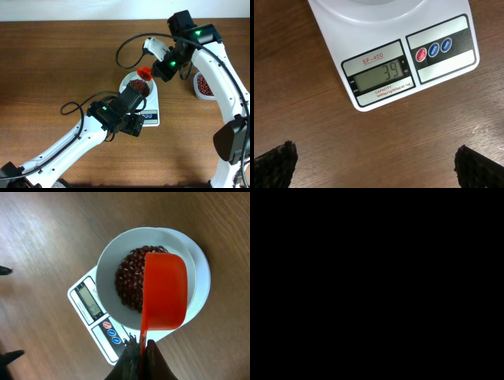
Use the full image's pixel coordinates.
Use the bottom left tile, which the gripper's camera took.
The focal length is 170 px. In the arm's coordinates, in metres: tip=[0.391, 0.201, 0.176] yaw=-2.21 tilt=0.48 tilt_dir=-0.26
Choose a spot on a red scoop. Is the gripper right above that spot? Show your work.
Red scoop: pixel (165, 291)
Where the gripper would land: (166, 308)
Offset right in the picture ≈ 0.010 m
Offset up in the picture ≈ 0.031 m
Picture right, in the arm's axes = (cos(yaw), sin(yaw)) = (cos(-2.21), sin(-2.21)) = (-0.597, -0.803)
Picture up, in the arm's axes = (-sin(yaw), cos(yaw)) = (0.803, -0.597)
Move = offset right * picture right + offset up * picture up = 0.010 * (-0.597, -0.803) + 0.031 * (0.803, -0.597) = (0.019, -0.027) m
Target = tip + move = (0.391, 0.201) + (0.019, -0.027) = (0.410, 0.174) m
Length of the move = sqrt(0.019^2 + (-0.027)^2) = 0.033 m
Lined up (within 0.02 m)? 0.033 >= 0.02, so no
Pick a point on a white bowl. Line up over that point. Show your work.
White bowl: pixel (107, 265)
Where the gripper would land: (166, 308)
Offset right in the picture ≈ -0.073 m
Offset up in the picture ≈ 0.062 m
Picture right, in the arm's axes = (cos(yaw), sin(yaw)) = (cos(-2.21), sin(-2.21)) = (-0.597, -0.803)
Picture up, in the arm's axes = (-sin(yaw), cos(yaw)) = (0.803, -0.597)
Move = offset right * picture right + offset up * picture up = -0.073 * (-0.597, -0.803) + 0.062 * (0.803, -0.597) = (0.093, 0.022) m
Target = tip + move = (0.391, 0.201) + (0.093, 0.022) = (0.484, 0.223) m
Length of the move = sqrt(0.093^2 + 0.022^2) = 0.096 m
Lined up before the move (within 0.02 m)? 0.096 >= 0.02, so no
